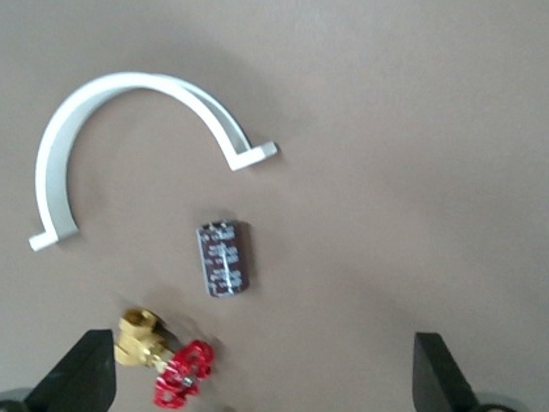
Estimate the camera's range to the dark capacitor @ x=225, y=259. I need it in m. 0.34 metres
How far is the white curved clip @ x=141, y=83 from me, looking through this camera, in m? 0.34 metres
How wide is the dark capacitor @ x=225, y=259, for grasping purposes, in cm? 3 centimetres
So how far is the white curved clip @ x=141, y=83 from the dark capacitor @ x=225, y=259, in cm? 13 centimetres
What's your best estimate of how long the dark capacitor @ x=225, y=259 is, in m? 0.05 metres
